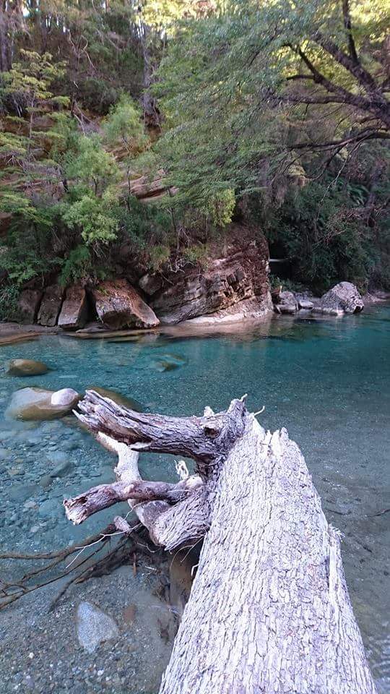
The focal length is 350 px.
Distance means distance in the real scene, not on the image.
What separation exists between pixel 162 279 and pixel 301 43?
8.07 m

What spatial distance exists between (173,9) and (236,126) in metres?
7.39

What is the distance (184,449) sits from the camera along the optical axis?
8.53 feet

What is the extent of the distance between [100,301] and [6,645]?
1011 centimetres

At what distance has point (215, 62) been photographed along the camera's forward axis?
6055mm

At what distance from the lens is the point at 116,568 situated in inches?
94.4

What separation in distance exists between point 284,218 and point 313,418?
16.1 m

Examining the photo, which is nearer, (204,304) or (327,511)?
(327,511)

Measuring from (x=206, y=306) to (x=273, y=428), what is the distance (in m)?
8.99

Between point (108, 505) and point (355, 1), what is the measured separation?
805cm

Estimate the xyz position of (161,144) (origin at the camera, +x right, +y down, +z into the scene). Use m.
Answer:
(-0.92, -5.53, 9.59)

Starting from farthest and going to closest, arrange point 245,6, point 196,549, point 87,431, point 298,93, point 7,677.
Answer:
point 298,93, point 245,6, point 87,431, point 196,549, point 7,677

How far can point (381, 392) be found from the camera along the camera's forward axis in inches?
247

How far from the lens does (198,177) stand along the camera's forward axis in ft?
26.2

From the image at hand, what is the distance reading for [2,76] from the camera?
1143cm

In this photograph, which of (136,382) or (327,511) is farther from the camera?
(136,382)

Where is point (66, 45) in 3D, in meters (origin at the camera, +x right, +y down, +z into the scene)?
(-5.48, -12.78, 14.89)

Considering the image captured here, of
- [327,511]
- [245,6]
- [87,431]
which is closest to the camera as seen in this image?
[327,511]

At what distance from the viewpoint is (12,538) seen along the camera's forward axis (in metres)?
2.72

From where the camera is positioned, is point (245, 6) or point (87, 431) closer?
point (87, 431)

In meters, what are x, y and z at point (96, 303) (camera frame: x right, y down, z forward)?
(-3.19, -1.39, 11.34)

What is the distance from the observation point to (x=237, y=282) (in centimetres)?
1420

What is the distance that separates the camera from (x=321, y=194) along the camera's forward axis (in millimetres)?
18188
